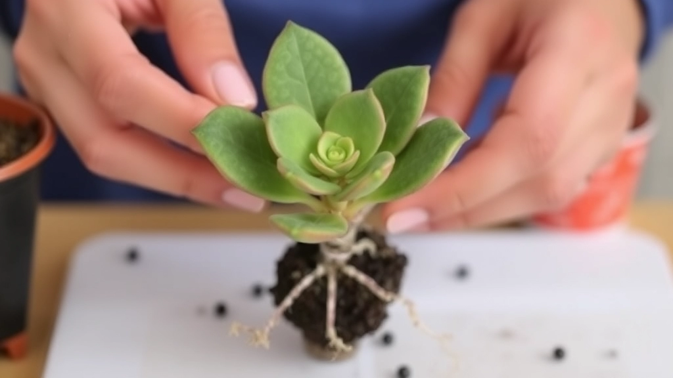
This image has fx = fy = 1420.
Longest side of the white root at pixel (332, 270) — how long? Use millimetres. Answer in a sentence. It comes to about 52 mm.
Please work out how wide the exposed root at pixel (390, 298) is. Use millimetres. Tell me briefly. Around 3 mm across.
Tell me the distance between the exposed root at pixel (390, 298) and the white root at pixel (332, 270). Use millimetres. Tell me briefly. Somewhere around 21 mm.
